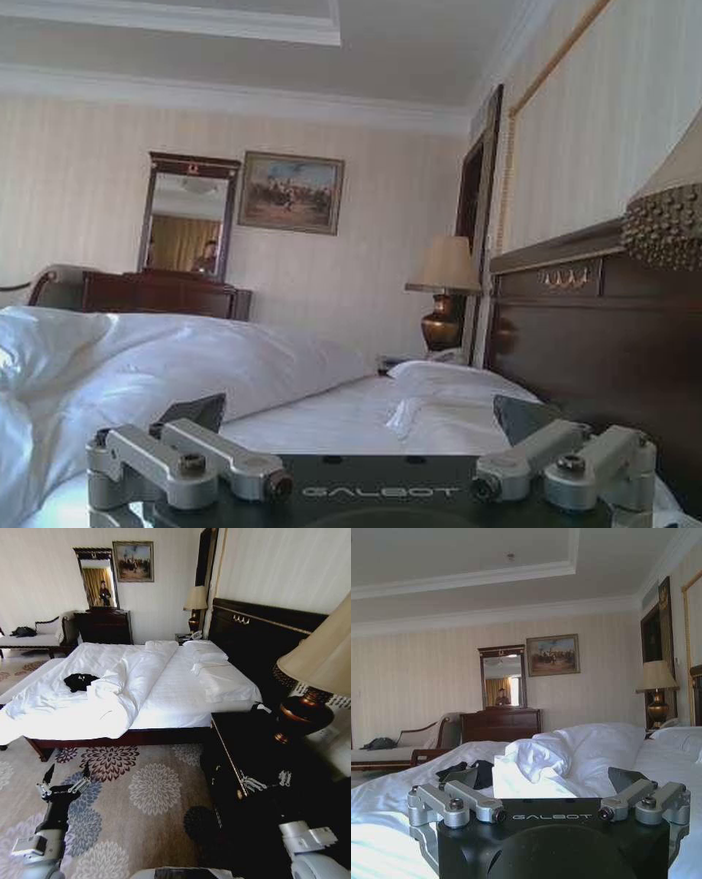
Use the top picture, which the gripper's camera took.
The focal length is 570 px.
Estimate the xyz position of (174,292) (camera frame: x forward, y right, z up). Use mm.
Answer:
(4023, -1267, -203)

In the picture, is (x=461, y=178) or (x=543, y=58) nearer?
(x=543, y=58)

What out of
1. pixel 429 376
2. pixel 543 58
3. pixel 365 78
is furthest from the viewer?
pixel 365 78

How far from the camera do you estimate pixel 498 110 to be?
131.67 inches

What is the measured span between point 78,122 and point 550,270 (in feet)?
13.567

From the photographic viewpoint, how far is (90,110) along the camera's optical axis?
460.0cm

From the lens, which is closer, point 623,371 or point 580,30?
point 623,371

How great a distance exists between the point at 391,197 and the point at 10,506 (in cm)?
387.7

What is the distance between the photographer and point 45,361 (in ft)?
3.357

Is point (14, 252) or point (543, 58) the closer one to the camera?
point (543, 58)

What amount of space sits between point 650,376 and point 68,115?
4.736 metres

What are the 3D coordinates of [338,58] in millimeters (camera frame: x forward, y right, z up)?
(3802, -88, 1368)

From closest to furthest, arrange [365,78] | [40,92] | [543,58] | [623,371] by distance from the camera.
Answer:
[623,371], [543,58], [365,78], [40,92]

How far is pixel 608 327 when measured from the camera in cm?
144.3

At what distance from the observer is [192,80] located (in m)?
4.495

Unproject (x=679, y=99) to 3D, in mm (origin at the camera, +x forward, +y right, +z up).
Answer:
(1302, 743, 372)

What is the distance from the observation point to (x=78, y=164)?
15.012 ft

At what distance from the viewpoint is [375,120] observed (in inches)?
178.56

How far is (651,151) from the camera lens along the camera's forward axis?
1395 millimetres

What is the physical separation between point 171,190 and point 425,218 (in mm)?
2037

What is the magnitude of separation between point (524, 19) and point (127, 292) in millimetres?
3082

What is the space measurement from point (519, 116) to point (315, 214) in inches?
80.36

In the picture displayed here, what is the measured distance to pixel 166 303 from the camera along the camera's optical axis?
157.30 inches
